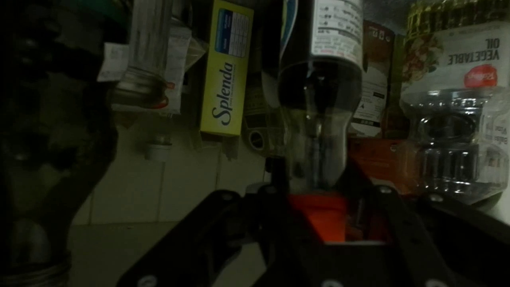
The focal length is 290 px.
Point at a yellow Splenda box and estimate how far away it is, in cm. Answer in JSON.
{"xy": [227, 71], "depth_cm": 32.1}
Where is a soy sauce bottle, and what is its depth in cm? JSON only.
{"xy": [318, 87], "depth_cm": 14.3}
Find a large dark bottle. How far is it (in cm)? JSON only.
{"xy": [44, 131], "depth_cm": 10.9}
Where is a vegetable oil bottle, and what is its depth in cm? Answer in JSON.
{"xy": [454, 131], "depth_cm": 25.5}
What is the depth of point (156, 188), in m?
0.39
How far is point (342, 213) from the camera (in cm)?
13.8
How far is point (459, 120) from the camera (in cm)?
25.0
